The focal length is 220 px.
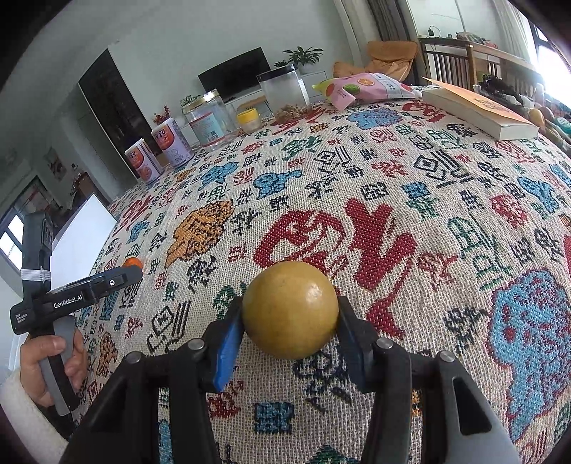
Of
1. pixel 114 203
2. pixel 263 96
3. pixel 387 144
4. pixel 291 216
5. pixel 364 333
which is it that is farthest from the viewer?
pixel 263 96

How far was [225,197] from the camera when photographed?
0.851 ft

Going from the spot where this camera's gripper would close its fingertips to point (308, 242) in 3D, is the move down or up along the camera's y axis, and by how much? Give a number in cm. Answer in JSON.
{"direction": "up", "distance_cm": 3.9}

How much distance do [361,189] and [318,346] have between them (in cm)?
14.2

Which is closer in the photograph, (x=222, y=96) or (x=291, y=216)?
(x=291, y=216)

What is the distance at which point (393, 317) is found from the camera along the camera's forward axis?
10.8 centimetres

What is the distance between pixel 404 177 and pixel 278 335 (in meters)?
0.175

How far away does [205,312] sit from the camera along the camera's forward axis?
0.155 metres

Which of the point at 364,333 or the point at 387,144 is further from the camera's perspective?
the point at 387,144

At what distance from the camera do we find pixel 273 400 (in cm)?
9.9

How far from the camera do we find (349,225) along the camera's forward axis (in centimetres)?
16.5

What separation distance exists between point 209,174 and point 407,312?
0.339m

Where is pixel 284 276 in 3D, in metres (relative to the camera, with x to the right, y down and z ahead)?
(-0.002, 0.014, 0.101)

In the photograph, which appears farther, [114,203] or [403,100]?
[114,203]

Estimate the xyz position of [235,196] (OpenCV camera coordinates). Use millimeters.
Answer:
(-64, -58, 253)

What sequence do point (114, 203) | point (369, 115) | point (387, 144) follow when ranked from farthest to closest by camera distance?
point (114, 203) > point (369, 115) > point (387, 144)

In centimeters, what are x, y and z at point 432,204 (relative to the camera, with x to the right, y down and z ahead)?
(11.2, -3.2, 14.3)

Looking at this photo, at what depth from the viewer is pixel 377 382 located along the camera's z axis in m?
0.060

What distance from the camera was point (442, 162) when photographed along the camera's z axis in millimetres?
175

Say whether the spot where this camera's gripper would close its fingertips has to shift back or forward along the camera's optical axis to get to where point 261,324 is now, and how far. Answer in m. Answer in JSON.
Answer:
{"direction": "back", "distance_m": 0.035}

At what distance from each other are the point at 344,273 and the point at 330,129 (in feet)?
0.833

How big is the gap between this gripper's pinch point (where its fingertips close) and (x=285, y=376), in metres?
0.043

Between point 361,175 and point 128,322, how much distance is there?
11.14 inches

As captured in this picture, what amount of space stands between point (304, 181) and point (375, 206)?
0.280 ft

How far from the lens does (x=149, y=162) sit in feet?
1.496

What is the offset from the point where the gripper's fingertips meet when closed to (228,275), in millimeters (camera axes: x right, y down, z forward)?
(-50, -13, 44)

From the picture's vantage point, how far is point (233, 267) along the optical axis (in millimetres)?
177
